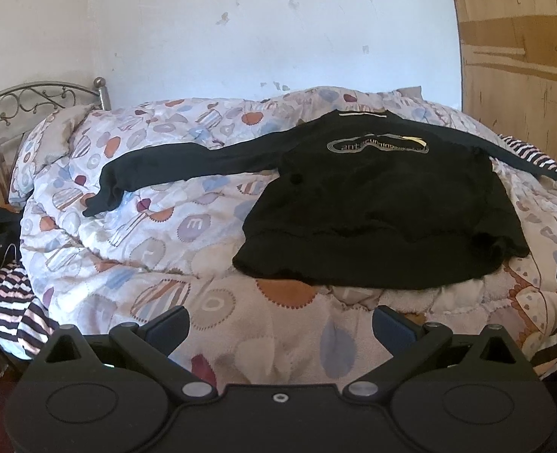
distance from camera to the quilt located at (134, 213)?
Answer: The photo places the quilt located at (134, 213) at a depth of 49.5cm.
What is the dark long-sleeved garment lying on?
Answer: A patterned quilt on a bed
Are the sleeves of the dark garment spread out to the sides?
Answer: Yes, they are.
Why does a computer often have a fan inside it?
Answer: The fan moves air through the computer to keep its parts from overheating.
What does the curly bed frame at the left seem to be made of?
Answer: Metal
